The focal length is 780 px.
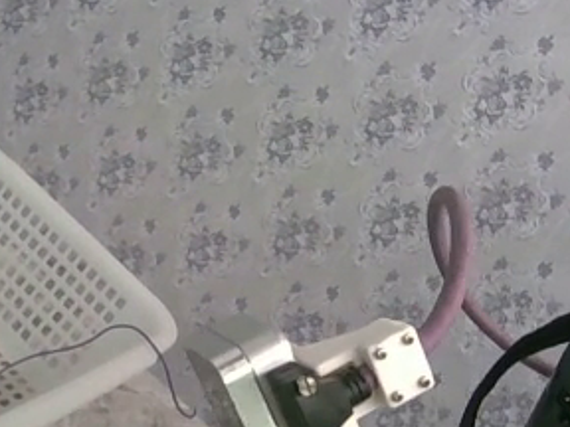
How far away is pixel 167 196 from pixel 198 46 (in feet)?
0.455

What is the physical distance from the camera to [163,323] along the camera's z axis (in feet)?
1.774

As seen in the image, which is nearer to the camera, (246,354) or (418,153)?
(246,354)

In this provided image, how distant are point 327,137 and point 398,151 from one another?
6.1 centimetres

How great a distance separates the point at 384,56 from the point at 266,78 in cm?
10.1

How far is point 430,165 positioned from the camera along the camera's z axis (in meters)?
0.669

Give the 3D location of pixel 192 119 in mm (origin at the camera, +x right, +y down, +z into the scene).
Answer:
(-85, -85, 716)

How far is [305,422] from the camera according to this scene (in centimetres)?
20.8

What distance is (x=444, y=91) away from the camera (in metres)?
0.660

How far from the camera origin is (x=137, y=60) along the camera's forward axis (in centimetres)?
72.3

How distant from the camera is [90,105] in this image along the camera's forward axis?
0.742 m

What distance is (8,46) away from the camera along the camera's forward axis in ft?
2.480

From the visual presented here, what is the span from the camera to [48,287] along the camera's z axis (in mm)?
567

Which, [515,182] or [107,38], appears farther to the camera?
[107,38]

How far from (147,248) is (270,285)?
4.98 inches

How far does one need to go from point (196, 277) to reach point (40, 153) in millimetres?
203

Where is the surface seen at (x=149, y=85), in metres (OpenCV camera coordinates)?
(-0.126, -0.117, 0.723)

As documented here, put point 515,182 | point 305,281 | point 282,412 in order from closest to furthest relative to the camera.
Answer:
point 282,412 → point 515,182 → point 305,281

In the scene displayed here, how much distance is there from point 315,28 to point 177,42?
0.412 ft

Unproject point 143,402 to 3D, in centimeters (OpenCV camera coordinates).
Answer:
(-11.9, 15.8, 63.3)

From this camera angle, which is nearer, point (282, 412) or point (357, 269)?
point (282, 412)

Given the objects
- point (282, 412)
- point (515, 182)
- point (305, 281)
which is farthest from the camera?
point (305, 281)

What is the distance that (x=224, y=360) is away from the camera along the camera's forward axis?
212 mm
